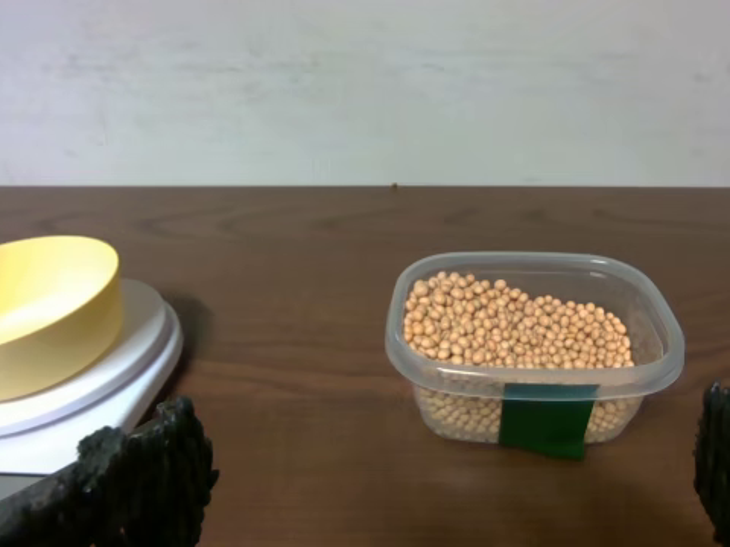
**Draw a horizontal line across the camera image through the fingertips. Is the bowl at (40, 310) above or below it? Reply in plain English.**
The bowl at (40, 310) appears above the fingertips in the camera image.

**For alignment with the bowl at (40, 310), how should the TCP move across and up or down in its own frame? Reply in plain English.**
To line the gripper up with the bowl at (40, 310) in its own frame, it should move 26.8 centimeters left and 8.9 centimeters down.

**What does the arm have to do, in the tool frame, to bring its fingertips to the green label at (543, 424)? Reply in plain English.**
Using the gripper's own axes, the move from the fingertips to the green label at (543, 424) is 5.5 centimeters right, 11.5 centimeters down and 13.6 centimeters forward.

